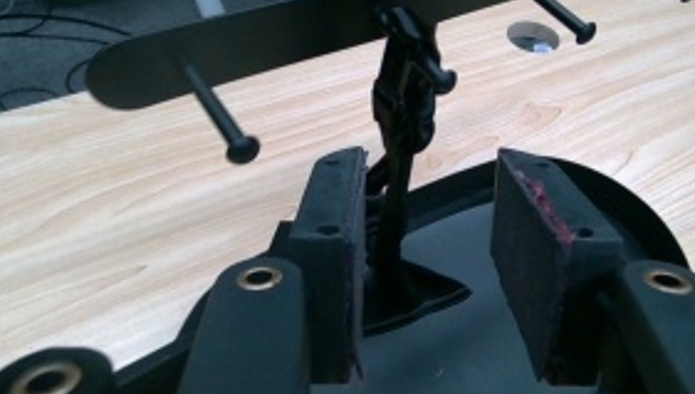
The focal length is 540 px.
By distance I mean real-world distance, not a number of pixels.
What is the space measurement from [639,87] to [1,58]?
5.065 feet

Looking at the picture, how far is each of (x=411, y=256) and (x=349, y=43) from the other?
0.587 feet

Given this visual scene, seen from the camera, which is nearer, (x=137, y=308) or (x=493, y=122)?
(x=137, y=308)

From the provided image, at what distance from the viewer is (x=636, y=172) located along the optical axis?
14.94 inches

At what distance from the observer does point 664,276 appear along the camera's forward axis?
0.222 ft

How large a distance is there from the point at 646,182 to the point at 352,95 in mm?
229

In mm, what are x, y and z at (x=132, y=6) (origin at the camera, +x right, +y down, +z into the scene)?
(-634, -564, 1587)

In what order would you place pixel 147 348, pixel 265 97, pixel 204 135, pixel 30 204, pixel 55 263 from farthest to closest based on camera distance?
pixel 265 97, pixel 204 135, pixel 30 204, pixel 55 263, pixel 147 348

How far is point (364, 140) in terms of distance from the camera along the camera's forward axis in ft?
1.300

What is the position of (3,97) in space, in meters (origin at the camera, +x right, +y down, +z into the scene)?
(-0.838, -0.244, 1.342)

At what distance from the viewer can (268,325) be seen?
0.062 m

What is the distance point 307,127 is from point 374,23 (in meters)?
0.227

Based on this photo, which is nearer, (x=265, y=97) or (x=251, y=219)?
(x=251, y=219)

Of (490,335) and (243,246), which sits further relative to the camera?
(243,246)

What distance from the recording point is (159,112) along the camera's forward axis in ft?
1.346

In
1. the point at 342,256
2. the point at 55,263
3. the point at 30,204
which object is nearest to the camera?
the point at 342,256

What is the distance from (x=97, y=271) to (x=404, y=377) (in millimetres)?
189

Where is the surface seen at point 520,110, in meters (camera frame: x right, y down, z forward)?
(0.138, -0.069, 0.418)

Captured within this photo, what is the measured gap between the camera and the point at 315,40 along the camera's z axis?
174 millimetres

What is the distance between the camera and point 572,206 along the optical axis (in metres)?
0.081

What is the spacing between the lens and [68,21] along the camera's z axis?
1.531 meters

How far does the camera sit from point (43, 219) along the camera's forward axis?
13.79 inches

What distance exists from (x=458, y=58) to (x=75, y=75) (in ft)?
4.077
